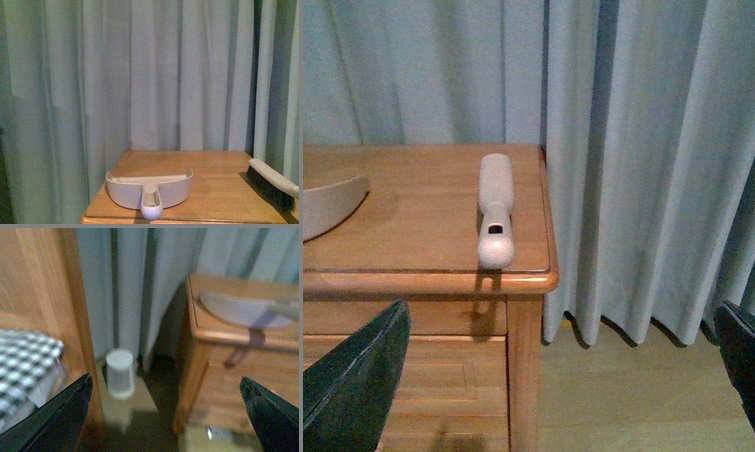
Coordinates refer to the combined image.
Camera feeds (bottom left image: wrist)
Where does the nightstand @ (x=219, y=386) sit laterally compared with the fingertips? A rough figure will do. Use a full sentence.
The left/right displacement of the nightstand @ (x=219, y=386) relative to the tool tip is 7 inches right.
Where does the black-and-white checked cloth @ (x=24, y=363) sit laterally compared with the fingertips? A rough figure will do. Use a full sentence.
The left/right displacement of the black-and-white checked cloth @ (x=24, y=363) relative to the tool tip is 8 inches left.
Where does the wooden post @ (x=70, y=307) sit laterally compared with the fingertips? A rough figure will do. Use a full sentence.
The left/right displacement of the wooden post @ (x=70, y=307) relative to the tool tip is 5 inches left.
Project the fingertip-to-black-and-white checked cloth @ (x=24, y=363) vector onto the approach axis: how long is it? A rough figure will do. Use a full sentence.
In the gripper's forward direction, the gap from the tips to the black-and-white checked cloth @ (x=24, y=363) measures 6 inches.
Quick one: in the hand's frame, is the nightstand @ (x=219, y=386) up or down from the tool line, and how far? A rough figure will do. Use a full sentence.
In the wrist view, the vertical jog that puts the tool tip in line with the nightstand @ (x=219, y=386) is 10 inches down.
